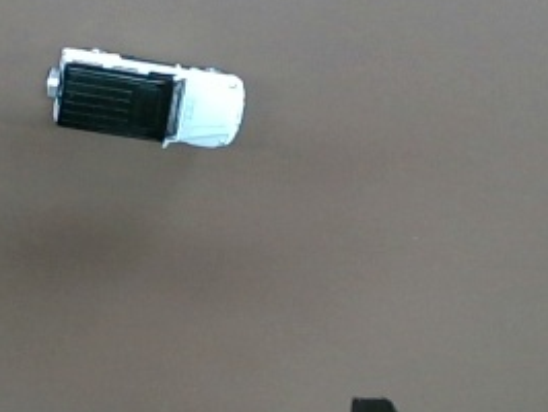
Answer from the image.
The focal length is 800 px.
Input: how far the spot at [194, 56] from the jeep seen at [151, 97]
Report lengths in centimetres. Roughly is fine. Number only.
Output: 6
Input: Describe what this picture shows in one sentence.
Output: A white toy vehicle with a black roof sits on a plain brown surface, with a small dark object at the bottom edge of the view.
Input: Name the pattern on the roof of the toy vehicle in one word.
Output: Lines
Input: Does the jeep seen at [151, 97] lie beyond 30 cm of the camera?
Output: yes
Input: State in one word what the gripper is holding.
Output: Nothing
